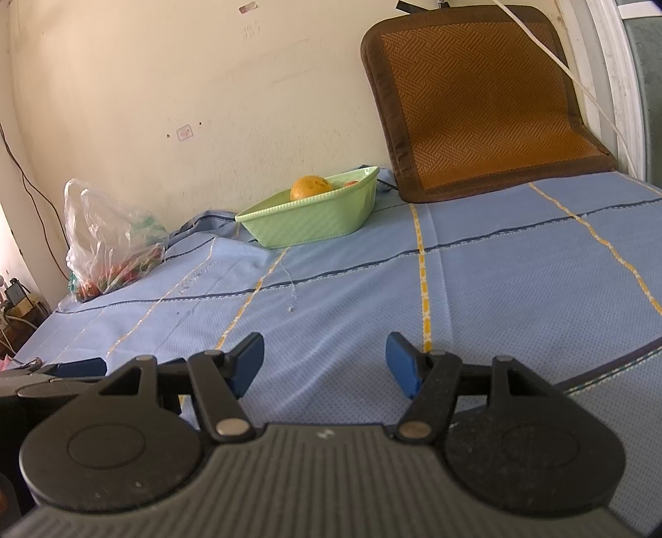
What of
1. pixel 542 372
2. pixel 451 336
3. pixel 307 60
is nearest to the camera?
pixel 542 372

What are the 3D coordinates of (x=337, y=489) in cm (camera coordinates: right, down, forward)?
(0.3, 3.7, 4.1)

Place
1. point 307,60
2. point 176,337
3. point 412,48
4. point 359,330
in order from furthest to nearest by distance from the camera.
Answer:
point 307,60, point 412,48, point 176,337, point 359,330

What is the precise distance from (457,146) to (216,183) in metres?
0.436

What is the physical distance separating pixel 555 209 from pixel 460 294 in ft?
0.543

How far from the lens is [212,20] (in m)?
0.397

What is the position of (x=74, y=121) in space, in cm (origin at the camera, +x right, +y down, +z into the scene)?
(-60.1, -35.3, 50.5)

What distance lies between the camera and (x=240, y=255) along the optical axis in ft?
1.336

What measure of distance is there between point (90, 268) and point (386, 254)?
54.6 centimetres

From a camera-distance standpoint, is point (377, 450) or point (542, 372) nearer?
point (377, 450)

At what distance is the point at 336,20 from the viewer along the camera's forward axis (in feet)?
1.260

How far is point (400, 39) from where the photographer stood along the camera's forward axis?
36.4 cm

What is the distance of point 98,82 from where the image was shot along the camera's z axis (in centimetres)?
46.0

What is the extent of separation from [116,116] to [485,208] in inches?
27.64

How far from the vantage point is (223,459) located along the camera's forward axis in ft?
0.154

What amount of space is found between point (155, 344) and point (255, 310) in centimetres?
11.1

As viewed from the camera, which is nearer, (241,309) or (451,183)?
(241,309)

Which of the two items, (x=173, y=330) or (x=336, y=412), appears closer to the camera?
(x=336, y=412)

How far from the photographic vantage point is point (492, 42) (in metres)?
0.336

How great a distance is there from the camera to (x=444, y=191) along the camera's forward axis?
37.7 cm

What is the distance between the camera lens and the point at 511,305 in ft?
0.536

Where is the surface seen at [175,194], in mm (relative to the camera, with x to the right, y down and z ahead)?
(-303, -148, 576)

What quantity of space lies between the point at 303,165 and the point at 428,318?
0.407m
